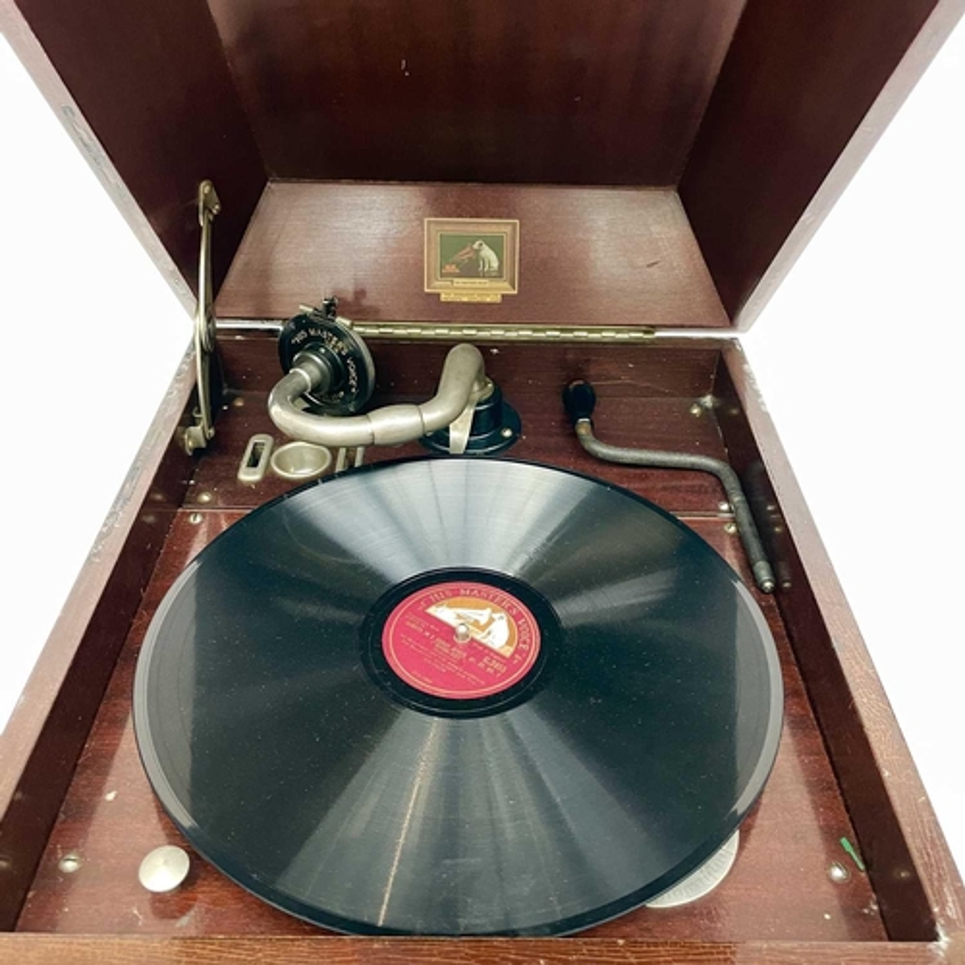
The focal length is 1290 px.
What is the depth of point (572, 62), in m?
0.732
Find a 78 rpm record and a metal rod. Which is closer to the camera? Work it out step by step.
78 rpm record: pixel (460, 697), depth ~ 62.4 cm
Metal rod: pixel (674, 460), depth ~ 77.4 cm
Depths: 62.4 < 77.4
Answer: 78 rpm record
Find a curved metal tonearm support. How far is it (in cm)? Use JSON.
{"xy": [383, 419], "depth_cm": 71.7}
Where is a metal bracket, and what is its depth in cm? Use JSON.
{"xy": [203, 323], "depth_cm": 74.9}
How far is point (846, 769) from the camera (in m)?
0.610
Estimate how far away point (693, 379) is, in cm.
83.0
